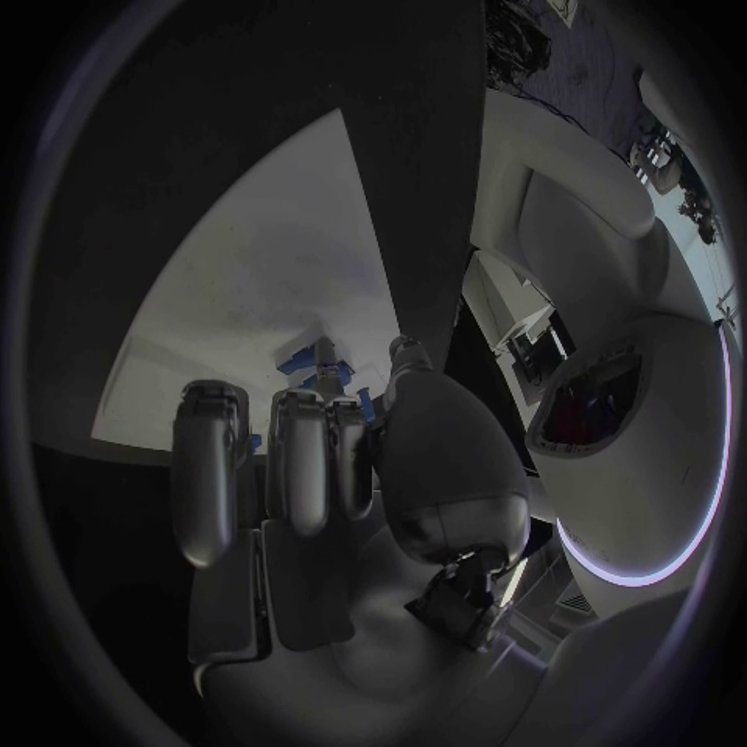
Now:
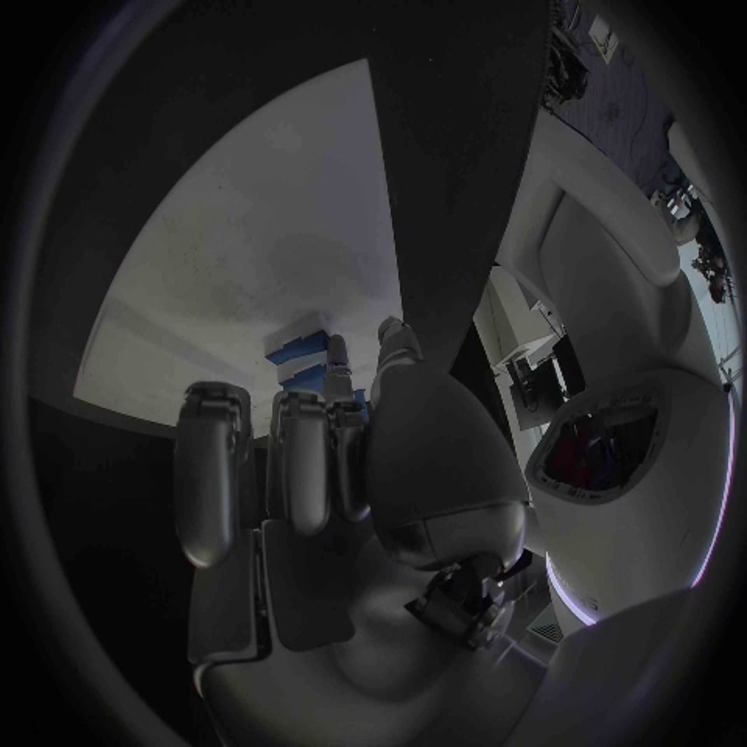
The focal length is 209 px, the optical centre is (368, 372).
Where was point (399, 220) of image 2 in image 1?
[379, 230]
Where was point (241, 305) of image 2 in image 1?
[253, 325]
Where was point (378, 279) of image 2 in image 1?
[369, 283]
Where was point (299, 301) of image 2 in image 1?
[303, 313]
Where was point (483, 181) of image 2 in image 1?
[447, 182]
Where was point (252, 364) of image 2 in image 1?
[265, 378]
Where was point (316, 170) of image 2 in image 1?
[308, 203]
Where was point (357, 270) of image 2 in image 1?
[349, 278]
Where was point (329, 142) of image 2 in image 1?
[315, 180]
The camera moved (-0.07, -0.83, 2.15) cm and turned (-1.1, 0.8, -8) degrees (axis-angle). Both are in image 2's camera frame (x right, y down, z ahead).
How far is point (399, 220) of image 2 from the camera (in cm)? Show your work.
Match in image 1: (379, 230)
Lens distortion: too large to triangulate
Depth ≈ 11.0 cm
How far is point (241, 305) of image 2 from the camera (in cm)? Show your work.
Match in image 1: (253, 325)
Lens distortion: too large to triangulate
Depth ≈ 12.3 cm
